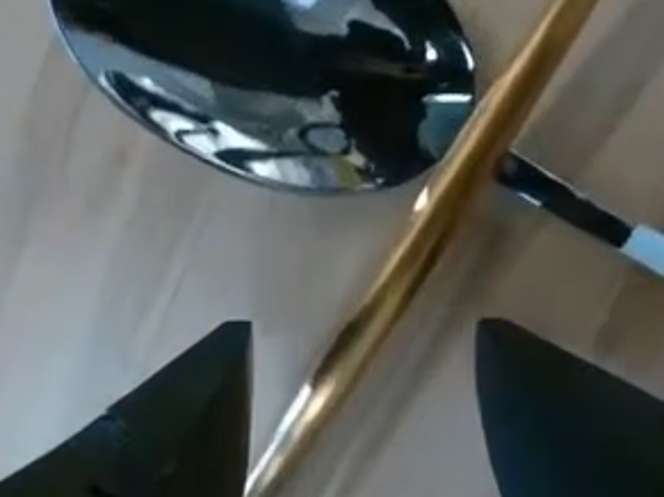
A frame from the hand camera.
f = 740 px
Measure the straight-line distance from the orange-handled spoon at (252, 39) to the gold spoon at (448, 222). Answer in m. It comes to 0.037 m.
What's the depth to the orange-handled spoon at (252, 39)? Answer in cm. Maybe 8.6 cm.
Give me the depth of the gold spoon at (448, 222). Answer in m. The gold spoon at (448, 222) sits about 0.102 m away.
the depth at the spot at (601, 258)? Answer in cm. It's about 10.2 cm away.
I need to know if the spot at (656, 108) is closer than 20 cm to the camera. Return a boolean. true
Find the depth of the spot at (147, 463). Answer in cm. Depth: 6.3 cm.
